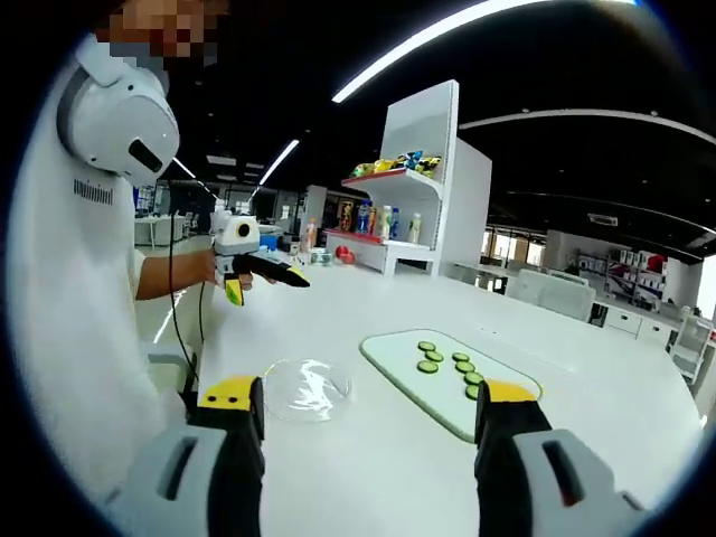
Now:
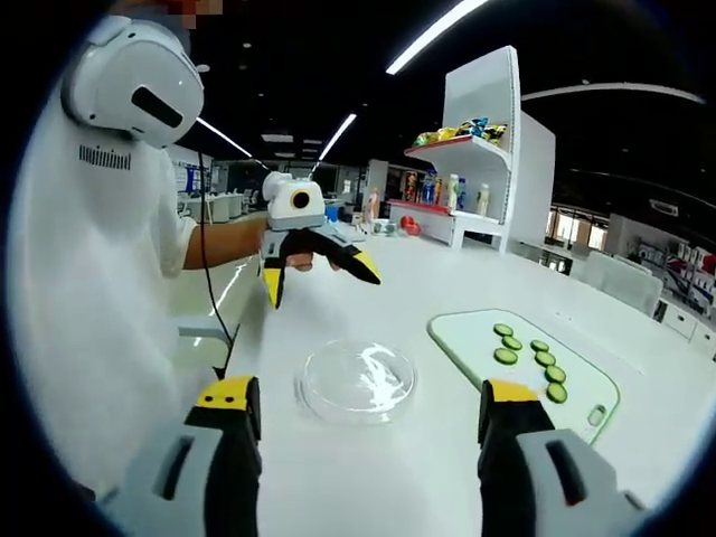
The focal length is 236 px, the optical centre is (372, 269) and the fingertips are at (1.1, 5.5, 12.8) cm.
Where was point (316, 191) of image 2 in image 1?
[255, 224]
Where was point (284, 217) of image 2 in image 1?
[231, 244]
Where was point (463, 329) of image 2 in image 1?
[391, 347]
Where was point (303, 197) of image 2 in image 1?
[245, 228]
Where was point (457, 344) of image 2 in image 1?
[385, 359]
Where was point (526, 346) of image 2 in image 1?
[447, 358]
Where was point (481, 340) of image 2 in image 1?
[406, 355]
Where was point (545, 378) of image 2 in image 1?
[464, 382]
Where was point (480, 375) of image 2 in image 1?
[406, 383]
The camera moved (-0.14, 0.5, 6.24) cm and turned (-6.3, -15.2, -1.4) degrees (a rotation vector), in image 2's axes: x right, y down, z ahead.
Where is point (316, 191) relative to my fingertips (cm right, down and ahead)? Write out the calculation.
In image 1: (255, 224)
Lens distortion: small
Without the rotation = (255, 224) rotated by (6.3, 15.2, 1.4) degrees = (325, 200)
Parallax in x = 325 - 316 = 9 px, too small to triangulate
Depth by eye: about 29.6 cm
Right of the camera: about -7.5 cm
Down from the camera: about -10.3 cm
Offset = (right, down, depth) - fingertips = (-7.5, -10.3, 29.6) - (1.1, 5.5, 12.8) = (-8.6, -15.8, 16.8) cm
Between the fingers? no
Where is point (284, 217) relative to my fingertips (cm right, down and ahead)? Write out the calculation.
In image 1: (231, 244)
Lens distortion: too large to triangulate
Depth by eye: about 28.8 cm
Right of the camera: about -11.5 cm
Down from the camera: about -6.8 cm
Offset = (right, down, depth) - fingertips = (-11.5, -6.8, 28.8) - (1.1, 5.5, 12.8) = (-12.6, -12.3, 16.0) cm
Between the fingers? no
